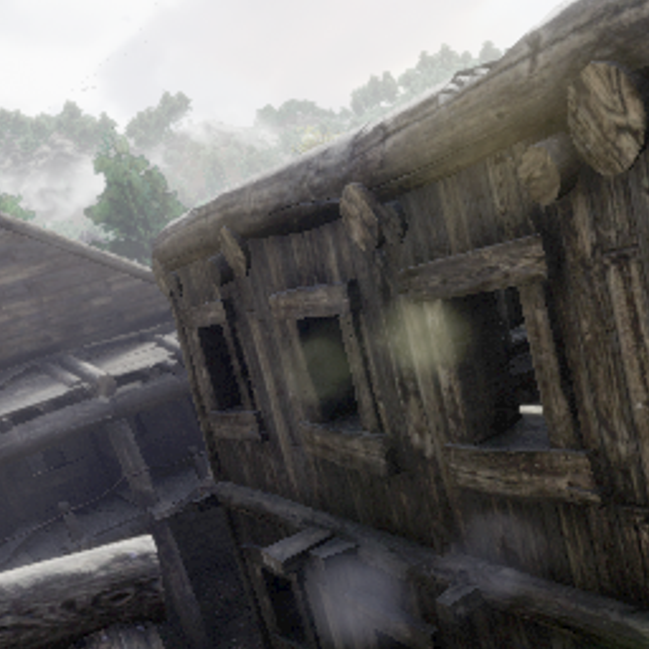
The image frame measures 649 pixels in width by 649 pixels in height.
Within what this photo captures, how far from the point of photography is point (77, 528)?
49.2 feet

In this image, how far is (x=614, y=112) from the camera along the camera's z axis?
3.39 meters

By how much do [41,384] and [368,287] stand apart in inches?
480

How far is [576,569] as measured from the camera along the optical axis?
438cm

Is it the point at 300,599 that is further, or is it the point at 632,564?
the point at 300,599

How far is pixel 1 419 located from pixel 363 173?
1181 centimetres

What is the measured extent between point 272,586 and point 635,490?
19.8 feet

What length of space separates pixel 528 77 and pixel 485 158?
578 mm

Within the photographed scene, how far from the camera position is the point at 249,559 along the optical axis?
30.2 ft

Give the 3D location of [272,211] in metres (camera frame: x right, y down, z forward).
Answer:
(-0.38, -0.82, 6.53)

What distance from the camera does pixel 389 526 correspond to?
20.7 feet

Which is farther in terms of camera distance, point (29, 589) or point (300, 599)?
point (300, 599)

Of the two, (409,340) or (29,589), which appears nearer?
(29,589)

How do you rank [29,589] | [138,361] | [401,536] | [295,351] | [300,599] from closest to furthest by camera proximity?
[29,589]
[401,536]
[295,351]
[300,599]
[138,361]

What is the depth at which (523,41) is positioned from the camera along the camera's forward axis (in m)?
3.86

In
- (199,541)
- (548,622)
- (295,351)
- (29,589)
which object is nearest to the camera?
(29,589)

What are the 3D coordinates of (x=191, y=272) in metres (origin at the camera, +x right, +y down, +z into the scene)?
(-1.33, -0.46, 8.64)

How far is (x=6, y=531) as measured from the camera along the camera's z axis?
54.1 feet

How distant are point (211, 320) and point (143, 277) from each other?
1091cm

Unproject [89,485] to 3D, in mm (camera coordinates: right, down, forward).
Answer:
(-4945, 3519, 17404)

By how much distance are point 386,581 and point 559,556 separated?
95.4 inches

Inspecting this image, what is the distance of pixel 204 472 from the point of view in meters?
16.4

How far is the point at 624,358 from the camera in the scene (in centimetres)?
372
